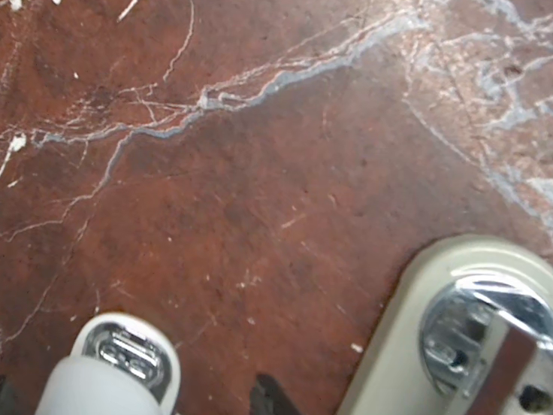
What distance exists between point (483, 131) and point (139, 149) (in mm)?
84

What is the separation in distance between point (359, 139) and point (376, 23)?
28 mm

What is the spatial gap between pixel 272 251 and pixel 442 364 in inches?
1.63

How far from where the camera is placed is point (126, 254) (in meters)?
0.134

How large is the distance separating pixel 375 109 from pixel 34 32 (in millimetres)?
94

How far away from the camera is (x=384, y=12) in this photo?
0.440 feet

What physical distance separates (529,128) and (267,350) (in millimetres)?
80

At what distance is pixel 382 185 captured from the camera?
0.138 meters

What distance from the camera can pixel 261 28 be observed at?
132 mm

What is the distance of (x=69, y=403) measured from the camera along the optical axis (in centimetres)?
10.1

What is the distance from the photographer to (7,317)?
13.3 centimetres

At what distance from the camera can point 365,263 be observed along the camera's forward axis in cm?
13.9

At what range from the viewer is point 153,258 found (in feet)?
0.443

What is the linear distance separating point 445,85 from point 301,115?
0.034 meters

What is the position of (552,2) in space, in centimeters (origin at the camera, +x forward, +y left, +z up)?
(13.7, -6.3, 4.7)

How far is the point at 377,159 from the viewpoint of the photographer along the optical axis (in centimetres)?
13.7

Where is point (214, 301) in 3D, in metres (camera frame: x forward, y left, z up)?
(0.137, 0.017, -0.022)

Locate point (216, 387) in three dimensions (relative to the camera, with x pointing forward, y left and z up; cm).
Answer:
(13.9, 1.7, -4.2)
